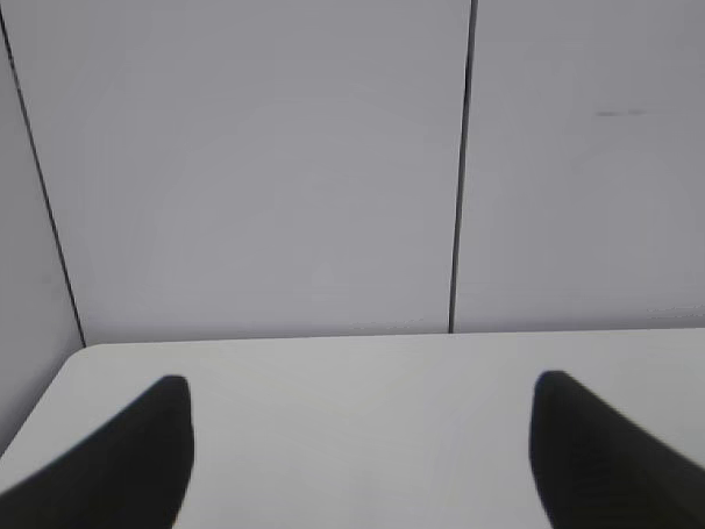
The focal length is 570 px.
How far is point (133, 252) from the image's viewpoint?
61.1 cm

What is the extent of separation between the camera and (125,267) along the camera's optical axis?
2.030ft

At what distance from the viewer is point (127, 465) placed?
3.54 inches

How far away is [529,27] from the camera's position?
51.2 centimetres

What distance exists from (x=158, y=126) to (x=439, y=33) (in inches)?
11.00

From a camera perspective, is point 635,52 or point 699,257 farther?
point 699,257

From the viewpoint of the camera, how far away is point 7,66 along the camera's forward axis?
53.1 cm

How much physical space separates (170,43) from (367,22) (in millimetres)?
181

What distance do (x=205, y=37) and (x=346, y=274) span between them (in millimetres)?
271

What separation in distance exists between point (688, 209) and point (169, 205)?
524 millimetres

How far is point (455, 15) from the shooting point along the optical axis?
507 millimetres

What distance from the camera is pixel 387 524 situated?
1.372 ft

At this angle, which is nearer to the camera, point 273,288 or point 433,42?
point 433,42

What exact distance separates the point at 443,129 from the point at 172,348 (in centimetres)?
37.2

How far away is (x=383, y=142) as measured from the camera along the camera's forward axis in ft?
1.819

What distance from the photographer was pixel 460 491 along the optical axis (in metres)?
0.440

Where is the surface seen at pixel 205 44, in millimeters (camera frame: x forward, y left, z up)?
(521, 135, 202)

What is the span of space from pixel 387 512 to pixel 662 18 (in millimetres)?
478

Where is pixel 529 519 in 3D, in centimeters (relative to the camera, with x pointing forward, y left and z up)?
(41.6, -12.6, -18.0)

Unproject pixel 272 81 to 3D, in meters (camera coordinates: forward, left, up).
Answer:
(0.534, 0.075, 0.172)
